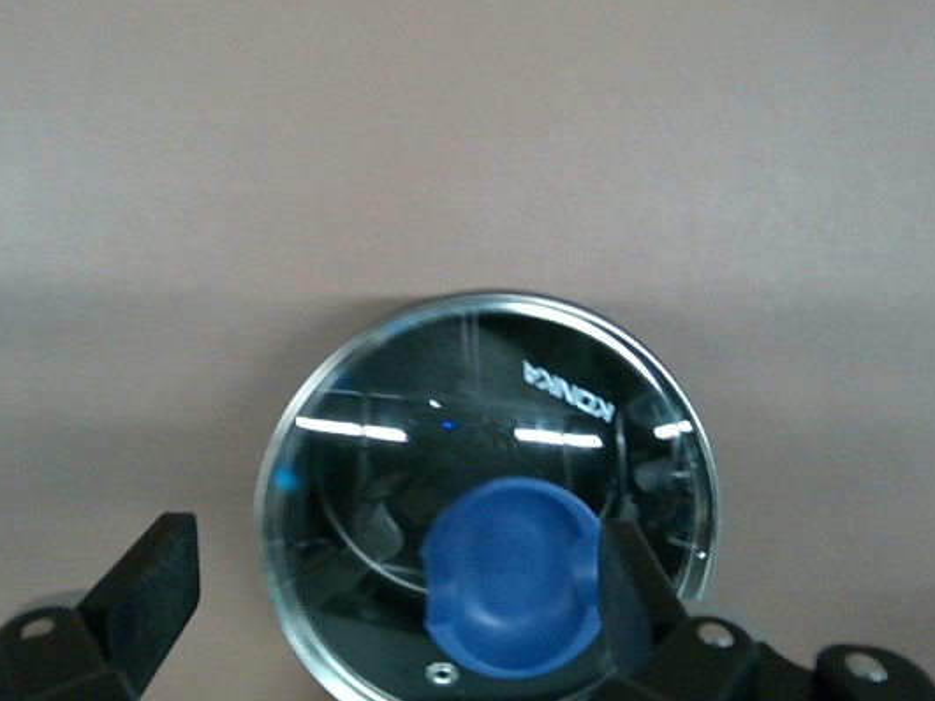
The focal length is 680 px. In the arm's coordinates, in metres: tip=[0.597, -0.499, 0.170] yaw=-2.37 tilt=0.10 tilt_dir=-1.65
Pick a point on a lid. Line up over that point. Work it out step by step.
Lid: at (402, 451)
Spot straight below the gripper: (397, 449)
Gap right in the picture ≈ 0.002 m
Gap up in the picture ≈ -0.001 m
Picture right, in the arm's axes = (cos(yaw), sin(yaw)) = (cos(-2.37), sin(-2.37)) = (-0.717, -0.697)
Picture up, in the arm's axes = (-sin(yaw), cos(yaw)) = (0.697, -0.717)
Move = gap right × picture right + gap up × picture up = 0.002 × (-0.717, -0.697) + (-0.001) × (0.697, -0.717) = (-0.002, -0.001) m
Goal = tip + move = (0.597, -0.499) + (-0.002, -0.001) = (0.595, -0.500) m
Distance to move = √((-0.002)² + (-0.001)²) = 0.002 m
Lined up to begin with (within 0.02 m)? 0.002 < 0.02, so yes
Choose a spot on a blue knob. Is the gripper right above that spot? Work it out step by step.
Blue knob: at (515, 578)
Spot straight below the gripper: (397, 449)
Gap right in the picture ≈ 0.035 m
Gap up in the picture ≈ -0.023 m
Picture right, in the arm's axes = (cos(yaw), sin(yaw)) = (cos(-2.37), sin(-2.37)) = (-0.717, -0.697)
Picture up, in the arm's axes = (-sin(yaw), cos(yaw)) = (0.697, -0.717)
Move = gap right × picture right + gap up × picture up = 0.035 × (-0.717, -0.697) + (-0.023) × (0.697, -0.717) = (-0.041, -0.008) m
Goal = tip + move = (0.597, -0.499) + (-0.041, -0.008) = (0.556, -0.507) m
Distance to move = √((-0.041)² + (-0.008)²) = 0.042 m
Lined up (within 0.02 m)? 0.042 ≥ 0.02, so no
